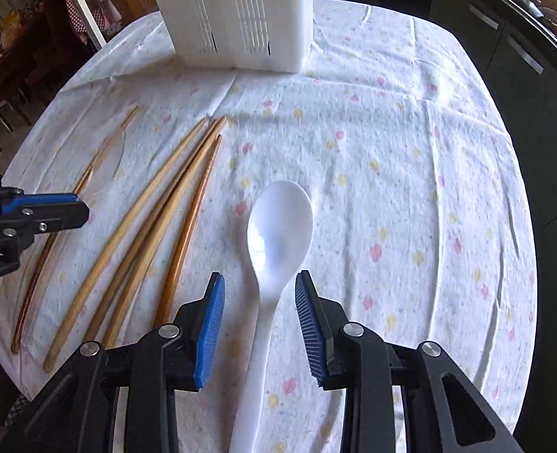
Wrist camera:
The distance between the camera and the white spoon at [278, 226] comes out to 150 mm.
Measured from the camera, the spot at pixel [206, 225] is 162 mm away.
The camera is separated from the spot at pixel [395, 336] by 129 mm.
The spot at pixel [307, 255] and the white spoon at [278, 226] are 23 mm apart.
The camera sees the spot at pixel [107, 376] at a depth of 58 mm.
The range from the camera to the spot at pixel [307, 255] is 151 mm.
